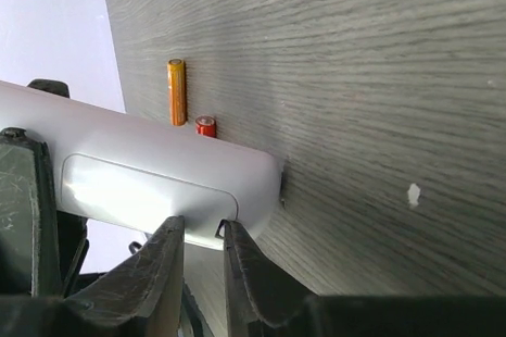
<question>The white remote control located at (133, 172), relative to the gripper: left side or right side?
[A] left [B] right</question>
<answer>A</answer>
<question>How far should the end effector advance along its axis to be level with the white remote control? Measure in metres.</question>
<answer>0.009 m.</answer>
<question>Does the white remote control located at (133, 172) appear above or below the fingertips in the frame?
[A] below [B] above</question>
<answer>B</answer>
